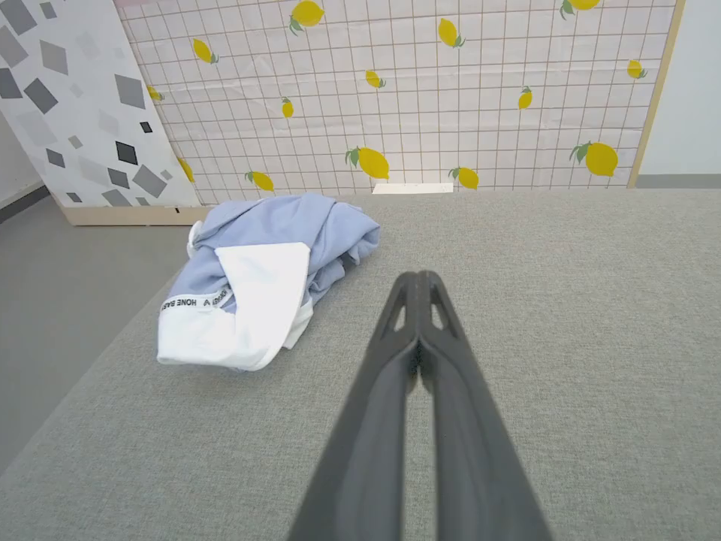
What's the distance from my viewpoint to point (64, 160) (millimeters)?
Roughly 1209 millimeters from the viewpoint.
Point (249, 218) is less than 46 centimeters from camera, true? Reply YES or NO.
YES.
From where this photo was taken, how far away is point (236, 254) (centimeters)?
Approximately 28.8 centimeters.
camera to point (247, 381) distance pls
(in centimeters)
Approximately 28.3 centimeters.
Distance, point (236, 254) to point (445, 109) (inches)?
They're about 29.5 inches apart.
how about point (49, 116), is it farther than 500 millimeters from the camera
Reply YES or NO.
YES.
